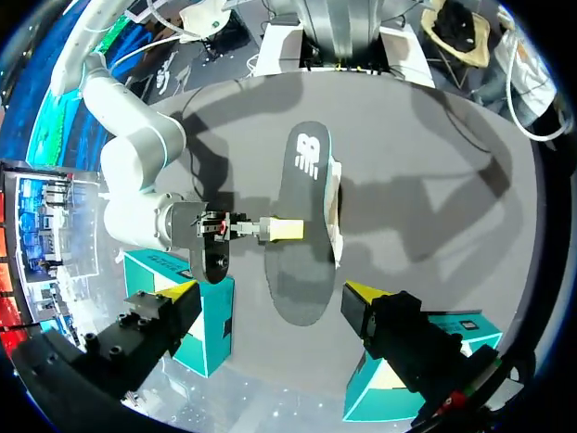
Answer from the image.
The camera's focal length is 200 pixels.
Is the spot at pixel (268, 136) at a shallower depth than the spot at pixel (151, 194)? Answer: no
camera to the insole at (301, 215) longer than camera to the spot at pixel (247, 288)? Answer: no
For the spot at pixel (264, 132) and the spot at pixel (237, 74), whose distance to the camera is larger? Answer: the spot at pixel (237, 74)
